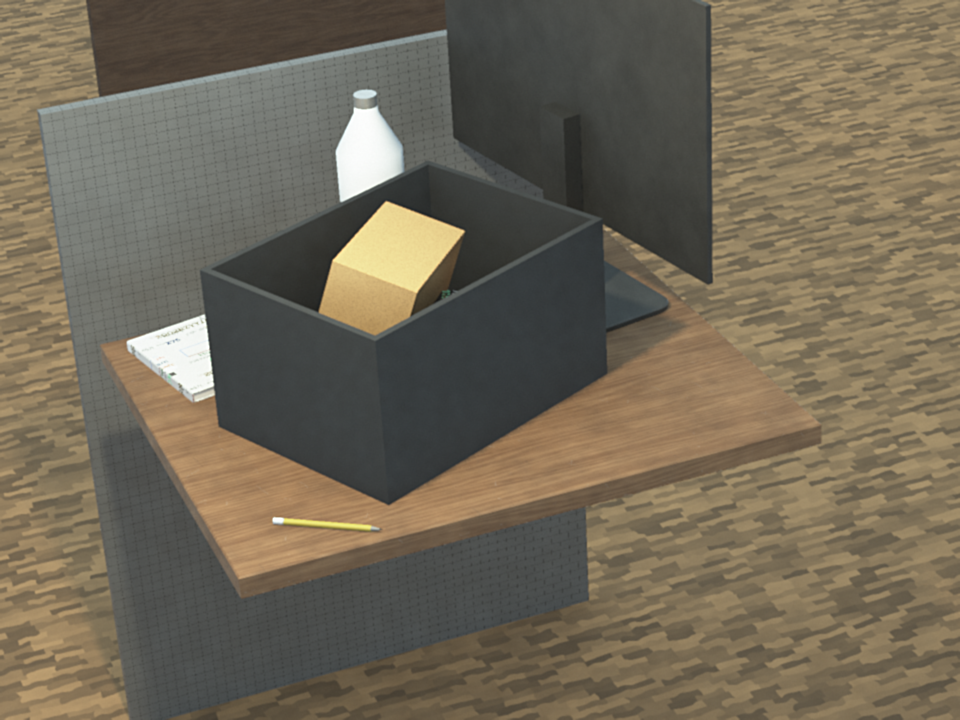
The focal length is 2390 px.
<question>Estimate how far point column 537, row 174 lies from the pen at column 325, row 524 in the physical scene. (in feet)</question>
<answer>2.3 feet</answer>
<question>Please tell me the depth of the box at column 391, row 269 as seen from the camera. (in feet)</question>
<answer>Close to 9.3 feet.</answer>
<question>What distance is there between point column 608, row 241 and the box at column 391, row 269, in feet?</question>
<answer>The distance is about 2.1 feet.</answer>
